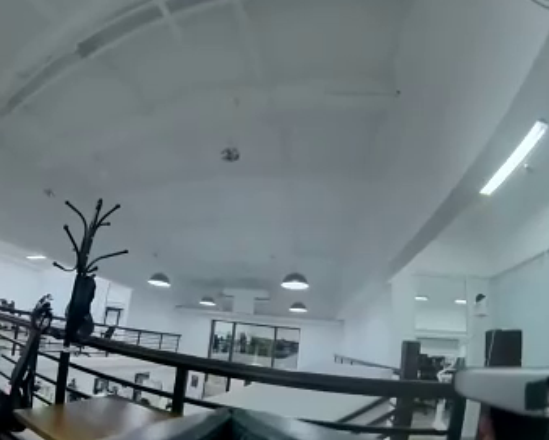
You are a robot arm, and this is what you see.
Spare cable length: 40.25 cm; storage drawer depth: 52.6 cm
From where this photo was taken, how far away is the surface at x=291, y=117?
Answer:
roughly 3.00 meters
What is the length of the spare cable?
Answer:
40.25 cm
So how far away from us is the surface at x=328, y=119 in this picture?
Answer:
roughly 2.98 meters
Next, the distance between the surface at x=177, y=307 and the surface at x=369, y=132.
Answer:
roughly 5.48 meters
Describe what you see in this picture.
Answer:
It's a tilted view of a bright indoor space with a high white ceiling, hanging lamps, dark railings, a black coat stand and a large window in the background.
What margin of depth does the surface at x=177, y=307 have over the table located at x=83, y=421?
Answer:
roughly 5.08 meters
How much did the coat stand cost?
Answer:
The photo can't show that.
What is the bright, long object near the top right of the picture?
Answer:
It is a long, lit ceiling light.
